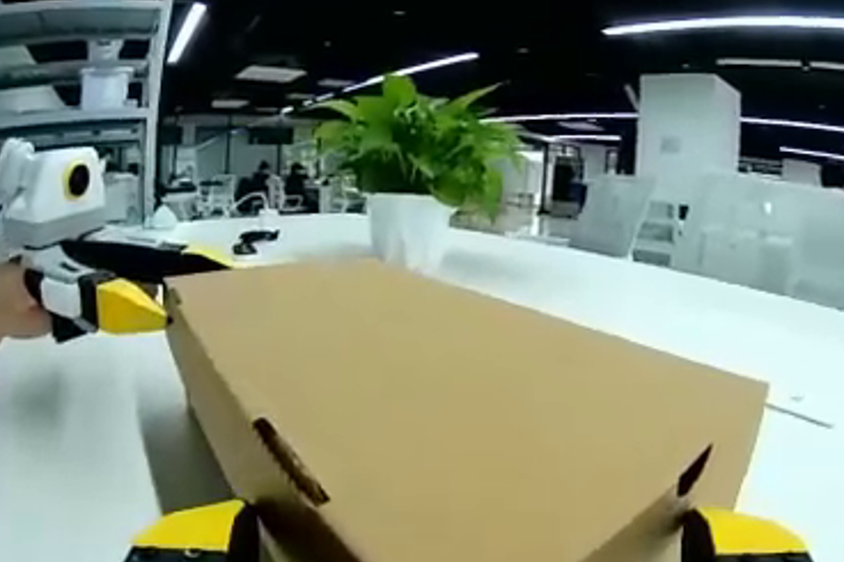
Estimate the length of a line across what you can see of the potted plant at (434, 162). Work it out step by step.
Actual size ≈ 27.7 cm
Edge pixels: (364, 192), (512, 130)
Size in pixels = sqrt((512 - 364)^2 + (192 - 130)^2) = 160 px
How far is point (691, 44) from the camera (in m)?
3.95
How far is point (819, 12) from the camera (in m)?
2.39
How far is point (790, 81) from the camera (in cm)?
404.9
